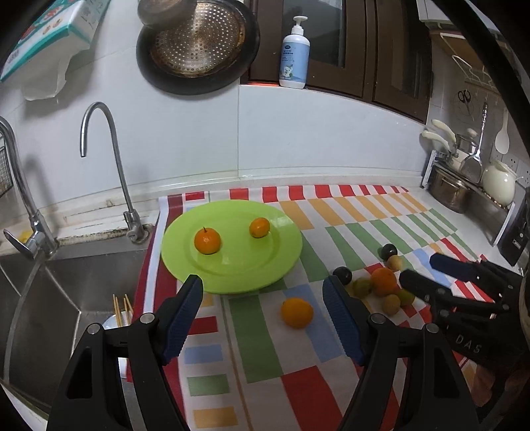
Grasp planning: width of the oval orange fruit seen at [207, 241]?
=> approx. 1.6in
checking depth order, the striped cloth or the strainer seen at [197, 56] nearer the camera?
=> the striped cloth
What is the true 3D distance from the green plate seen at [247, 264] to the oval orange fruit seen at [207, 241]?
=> approx. 2.6in
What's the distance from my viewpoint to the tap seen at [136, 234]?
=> approx. 12.2in
